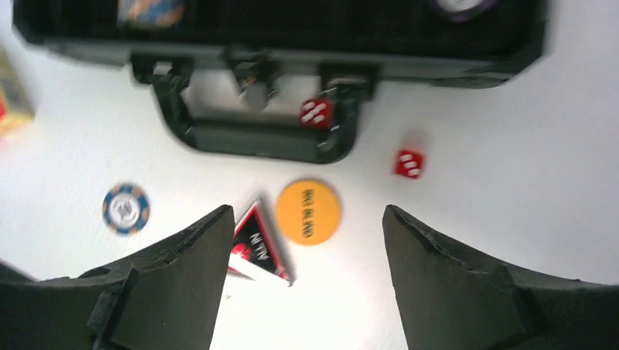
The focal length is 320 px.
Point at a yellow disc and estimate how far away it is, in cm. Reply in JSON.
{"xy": [308, 208], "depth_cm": 22.9}
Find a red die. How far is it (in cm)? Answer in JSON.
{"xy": [317, 109], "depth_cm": 21.0}
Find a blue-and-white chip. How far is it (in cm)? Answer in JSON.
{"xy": [125, 202], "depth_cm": 25.3}
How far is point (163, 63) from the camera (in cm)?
19.7
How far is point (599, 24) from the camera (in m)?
0.198
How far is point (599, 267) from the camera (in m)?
0.206
